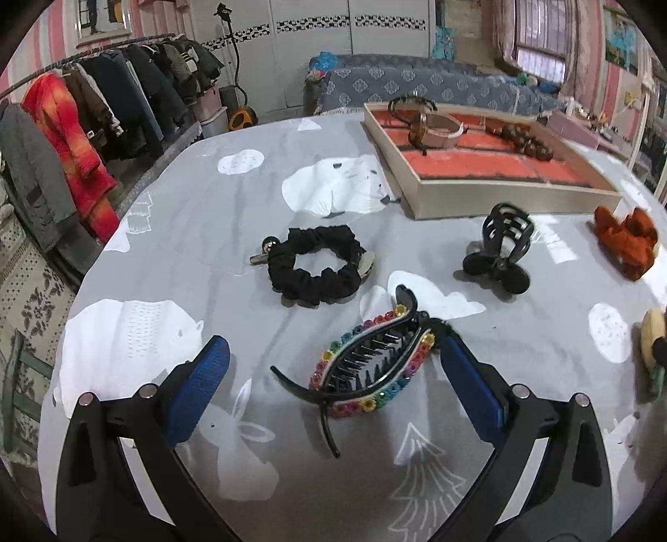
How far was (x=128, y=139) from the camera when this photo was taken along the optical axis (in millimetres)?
968

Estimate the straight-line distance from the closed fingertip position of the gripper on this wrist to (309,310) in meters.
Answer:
0.023

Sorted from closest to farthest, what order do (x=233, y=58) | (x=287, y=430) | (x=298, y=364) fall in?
(x=287, y=430) → (x=298, y=364) → (x=233, y=58)

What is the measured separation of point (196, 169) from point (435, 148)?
303 millimetres

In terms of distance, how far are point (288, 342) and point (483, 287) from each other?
0.413 ft

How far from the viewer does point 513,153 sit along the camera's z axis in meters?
0.274

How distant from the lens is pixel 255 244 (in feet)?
0.612

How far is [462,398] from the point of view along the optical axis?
0.082m

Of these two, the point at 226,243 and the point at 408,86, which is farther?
the point at 408,86

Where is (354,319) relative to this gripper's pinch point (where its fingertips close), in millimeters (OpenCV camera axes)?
(12, -5, 11)

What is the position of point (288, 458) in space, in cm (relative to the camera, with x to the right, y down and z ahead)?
(-2.1, 9.0, 9.4)

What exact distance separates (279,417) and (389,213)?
0.531 ft

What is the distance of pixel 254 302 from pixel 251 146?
9.85 inches

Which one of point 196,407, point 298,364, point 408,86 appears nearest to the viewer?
point 196,407

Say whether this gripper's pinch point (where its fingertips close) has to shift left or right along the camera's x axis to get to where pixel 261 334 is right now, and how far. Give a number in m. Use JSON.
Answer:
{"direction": "left", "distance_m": 0.041}

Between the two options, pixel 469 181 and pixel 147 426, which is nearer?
pixel 147 426

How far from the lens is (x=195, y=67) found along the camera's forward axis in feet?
4.383

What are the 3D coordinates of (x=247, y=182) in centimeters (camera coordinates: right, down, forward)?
(-8.8, -8.6, 24.7)

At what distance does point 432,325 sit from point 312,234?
9.9 cm

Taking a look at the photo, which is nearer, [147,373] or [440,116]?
[147,373]

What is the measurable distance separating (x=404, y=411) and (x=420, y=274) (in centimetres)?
8.5

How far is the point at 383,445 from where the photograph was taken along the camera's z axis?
0.315 feet

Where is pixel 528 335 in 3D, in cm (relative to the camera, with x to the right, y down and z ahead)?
(12.0, 4.3, 12.1)

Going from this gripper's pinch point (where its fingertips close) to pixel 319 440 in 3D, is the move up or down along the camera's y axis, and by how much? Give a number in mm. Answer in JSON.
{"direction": "down", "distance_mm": 47}

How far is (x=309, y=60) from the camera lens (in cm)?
244.4

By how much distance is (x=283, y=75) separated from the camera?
101.05 inches

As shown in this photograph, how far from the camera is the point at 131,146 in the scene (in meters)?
1.027
